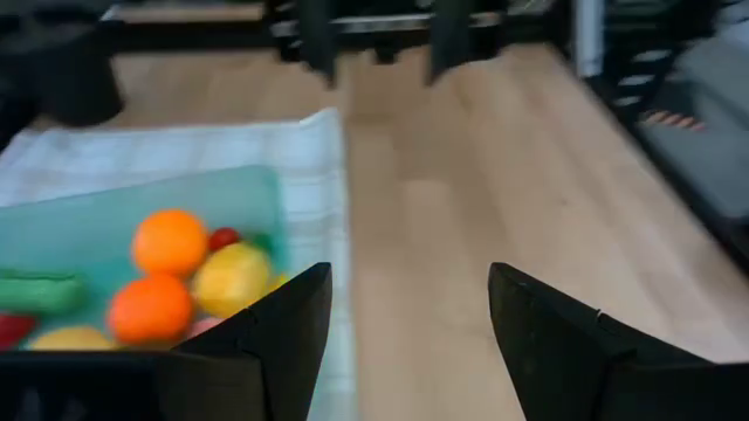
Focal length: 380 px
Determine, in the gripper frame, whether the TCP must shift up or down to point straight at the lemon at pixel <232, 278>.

down

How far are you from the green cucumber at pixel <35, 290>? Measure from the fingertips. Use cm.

30.1

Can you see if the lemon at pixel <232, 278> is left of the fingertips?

Yes

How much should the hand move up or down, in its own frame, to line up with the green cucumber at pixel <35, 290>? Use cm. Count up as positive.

-8.7

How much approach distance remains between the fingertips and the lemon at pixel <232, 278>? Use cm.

13.4

